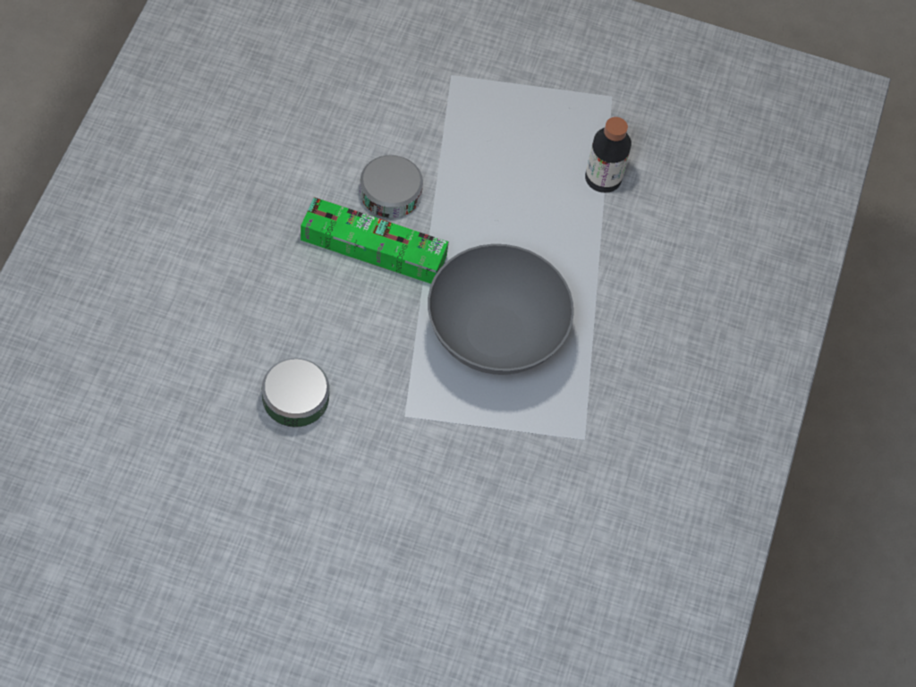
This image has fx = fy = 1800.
The bottle located at x=608, y=156 has a depth from the camera of 241 cm.
From the lens, the box located at x=373, y=240 is about 237 cm away.
In camera coordinates, the bowl located at x=500, y=309 has a depth of 238 cm.
The distance from the can located at x=295, y=392 to the spot at pixel x=527, y=270 is 35 cm.
Looking through the camera, the can located at x=295, y=392 is about 226 cm away.
The photo places the spot at pixel x=527, y=270 at a depth of 237 cm.
The distance between the lens and the spot at pixel x=261, y=60 is 255 cm.
